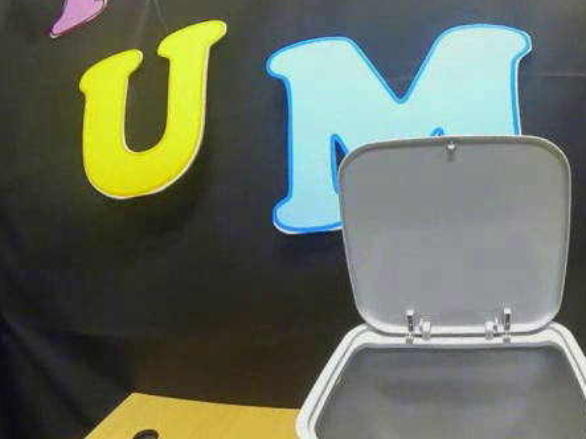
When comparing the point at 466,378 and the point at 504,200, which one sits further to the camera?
the point at 466,378

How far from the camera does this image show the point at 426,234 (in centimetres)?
33.7

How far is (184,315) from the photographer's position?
0.69 metres

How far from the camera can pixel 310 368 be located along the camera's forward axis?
625 mm

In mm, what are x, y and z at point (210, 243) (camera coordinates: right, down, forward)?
(-126, 37, 642)

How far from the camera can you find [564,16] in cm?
43.4

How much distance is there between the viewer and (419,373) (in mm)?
367

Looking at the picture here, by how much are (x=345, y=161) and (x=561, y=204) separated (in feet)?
0.58

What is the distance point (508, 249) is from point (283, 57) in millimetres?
433

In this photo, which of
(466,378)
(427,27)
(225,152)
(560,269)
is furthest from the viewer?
(225,152)

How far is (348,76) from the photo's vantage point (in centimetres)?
53.5

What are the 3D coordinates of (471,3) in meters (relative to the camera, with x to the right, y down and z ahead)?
(0.203, -0.349, 0.479)

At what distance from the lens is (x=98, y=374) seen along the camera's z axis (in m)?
0.79

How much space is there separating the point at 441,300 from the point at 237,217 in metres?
0.35

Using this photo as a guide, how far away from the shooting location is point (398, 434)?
0.40m

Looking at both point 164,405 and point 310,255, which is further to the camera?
point 164,405

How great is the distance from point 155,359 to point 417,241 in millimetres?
597

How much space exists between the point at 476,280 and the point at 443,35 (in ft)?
1.24

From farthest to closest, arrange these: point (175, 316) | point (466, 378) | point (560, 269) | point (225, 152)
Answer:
point (175, 316) → point (225, 152) → point (466, 378) → point (560, 269)

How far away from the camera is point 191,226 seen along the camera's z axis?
650 millimetres

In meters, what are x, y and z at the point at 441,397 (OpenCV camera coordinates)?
(0.140, 0.201, 0.370)

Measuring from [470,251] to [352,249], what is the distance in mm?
101

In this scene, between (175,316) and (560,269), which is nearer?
(560,269)
